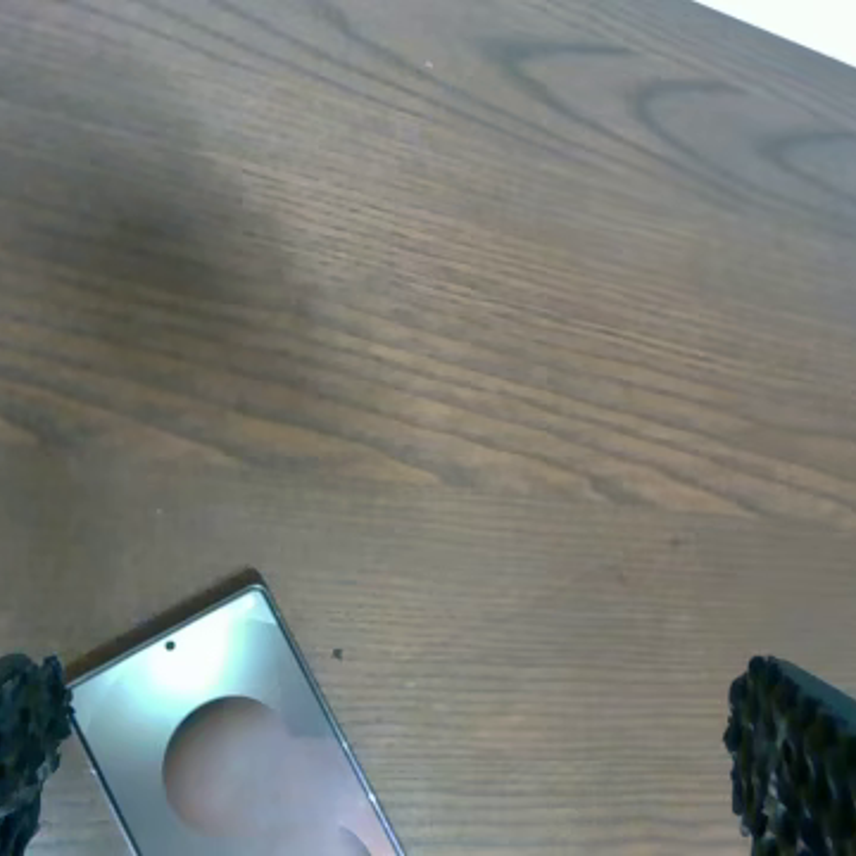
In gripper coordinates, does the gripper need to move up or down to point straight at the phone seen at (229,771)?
Down.
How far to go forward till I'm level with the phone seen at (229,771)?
115mm.
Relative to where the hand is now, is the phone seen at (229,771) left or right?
Left.
